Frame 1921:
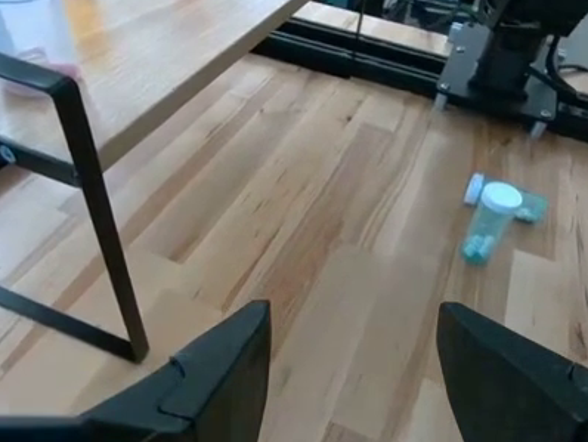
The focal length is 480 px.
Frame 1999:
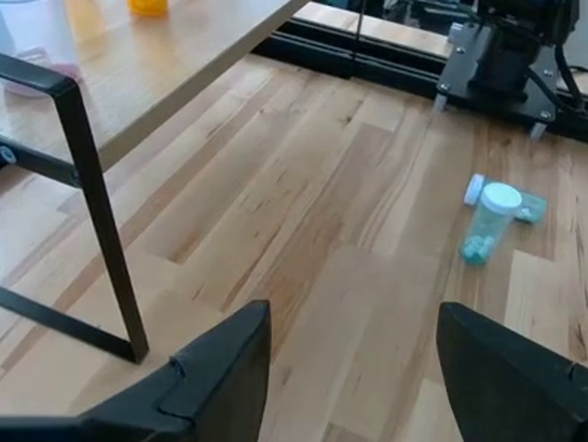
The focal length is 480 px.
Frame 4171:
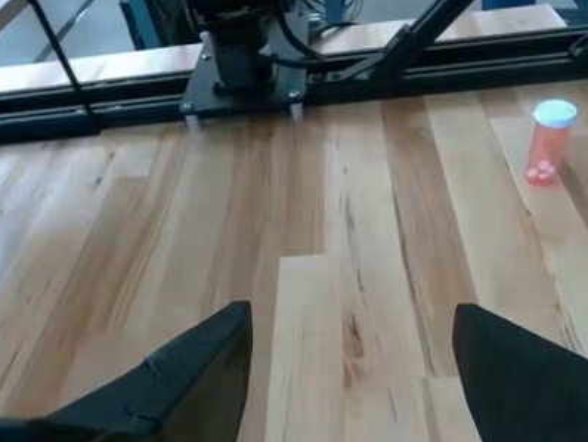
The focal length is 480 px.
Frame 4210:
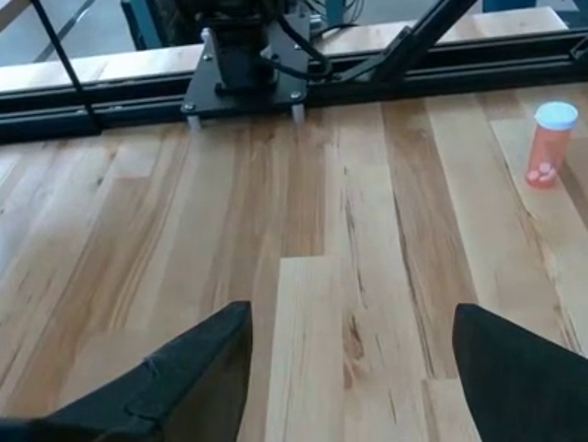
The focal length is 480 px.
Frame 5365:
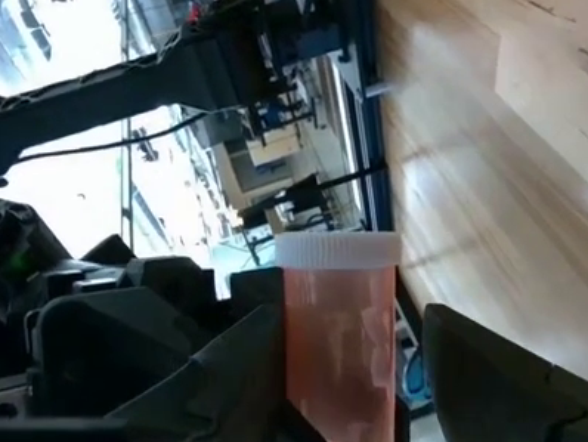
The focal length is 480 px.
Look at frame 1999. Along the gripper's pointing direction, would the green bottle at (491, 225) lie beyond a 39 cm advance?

no

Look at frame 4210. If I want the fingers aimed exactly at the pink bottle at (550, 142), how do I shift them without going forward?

16.2 cm to the right; 0.5 cm up

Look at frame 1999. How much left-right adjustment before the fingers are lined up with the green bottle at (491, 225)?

11.2 cm to the right

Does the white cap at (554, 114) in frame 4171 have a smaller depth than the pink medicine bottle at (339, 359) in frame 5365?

no

